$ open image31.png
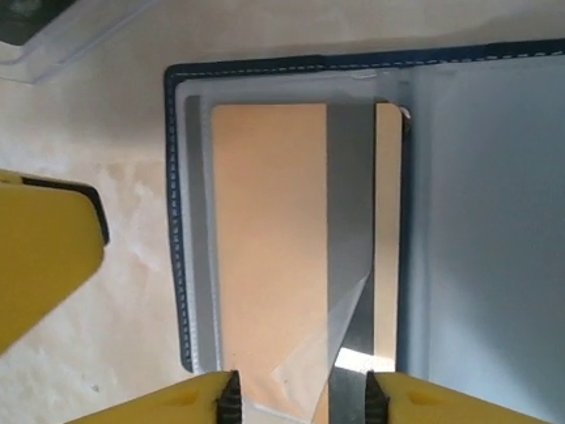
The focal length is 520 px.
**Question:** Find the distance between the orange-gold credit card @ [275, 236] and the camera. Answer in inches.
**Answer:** 5.5 inches.

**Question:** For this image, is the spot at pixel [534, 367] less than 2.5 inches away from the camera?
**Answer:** No.

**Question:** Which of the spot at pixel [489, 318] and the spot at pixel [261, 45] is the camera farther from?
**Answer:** The spot at pixel [261, 45].

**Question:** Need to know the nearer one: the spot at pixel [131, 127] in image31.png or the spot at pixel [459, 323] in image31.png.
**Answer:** The spot at pixel [459, 323] in image31.png.

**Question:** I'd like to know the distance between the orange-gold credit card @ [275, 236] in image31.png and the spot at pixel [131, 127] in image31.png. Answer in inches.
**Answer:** 3.1 inches.

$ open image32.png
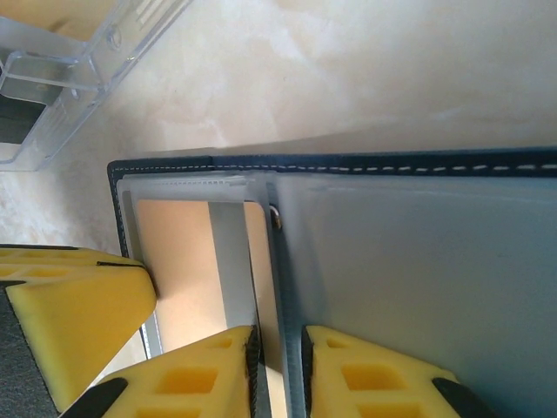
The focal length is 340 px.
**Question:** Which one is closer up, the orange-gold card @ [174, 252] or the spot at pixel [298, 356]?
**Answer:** The spot at pixel [298, 356].

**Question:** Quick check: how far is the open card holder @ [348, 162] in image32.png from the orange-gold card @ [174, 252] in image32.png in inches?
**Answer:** 2.7 inches.

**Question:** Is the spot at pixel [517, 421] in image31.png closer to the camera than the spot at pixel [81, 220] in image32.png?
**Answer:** Yes.

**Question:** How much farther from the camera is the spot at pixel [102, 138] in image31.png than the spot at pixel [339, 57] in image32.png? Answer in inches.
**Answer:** 4.9 inches.

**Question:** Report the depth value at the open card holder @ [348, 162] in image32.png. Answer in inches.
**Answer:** 2.9 inches.

